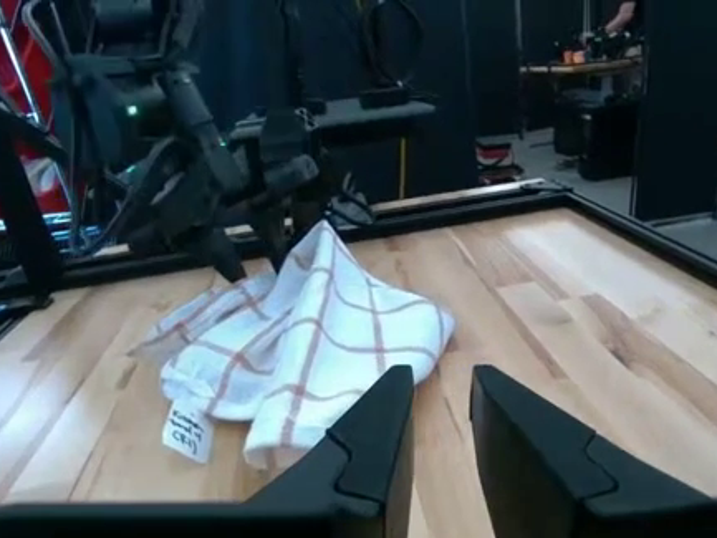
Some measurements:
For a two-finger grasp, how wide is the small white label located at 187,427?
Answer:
1.4 inches
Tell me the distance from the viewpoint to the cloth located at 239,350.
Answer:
17.2 inches
